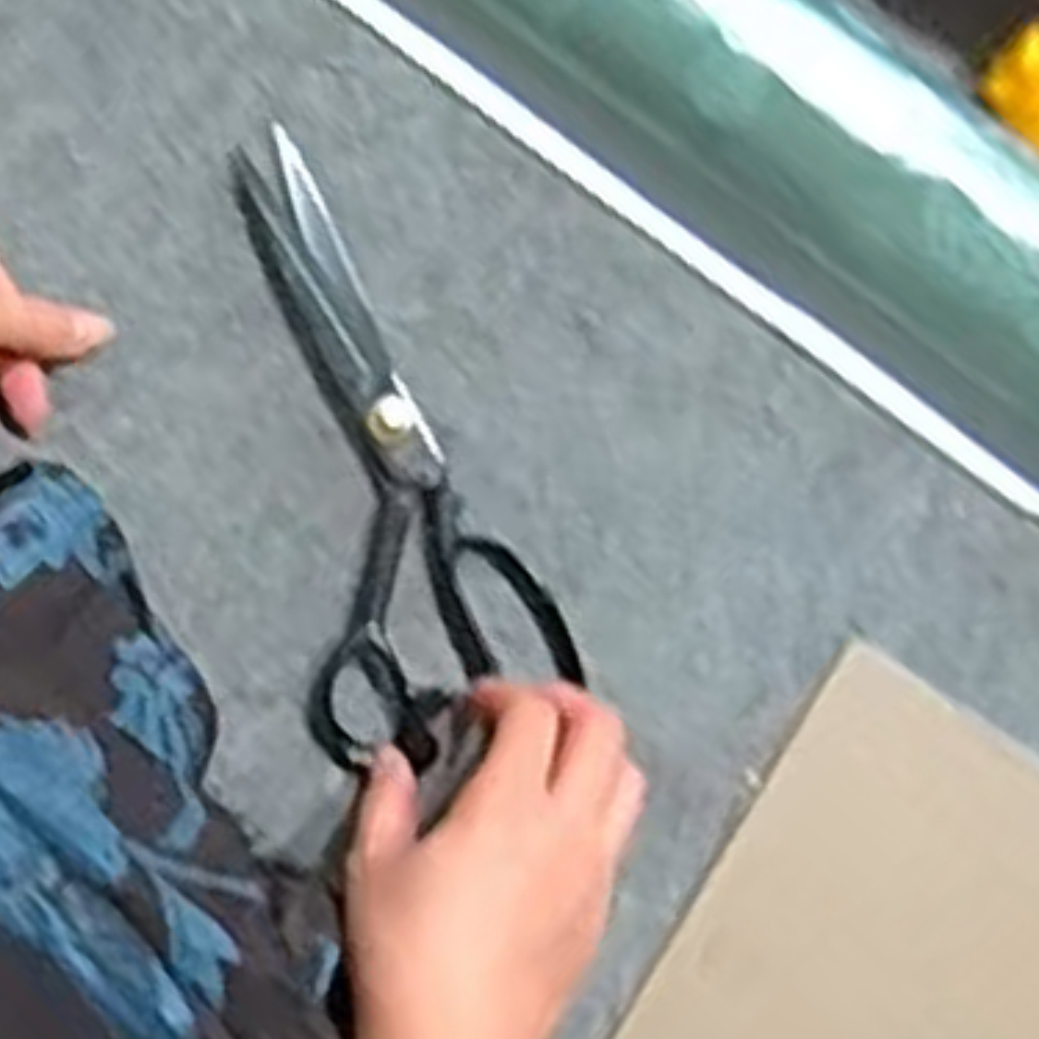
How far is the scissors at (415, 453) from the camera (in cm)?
70.4
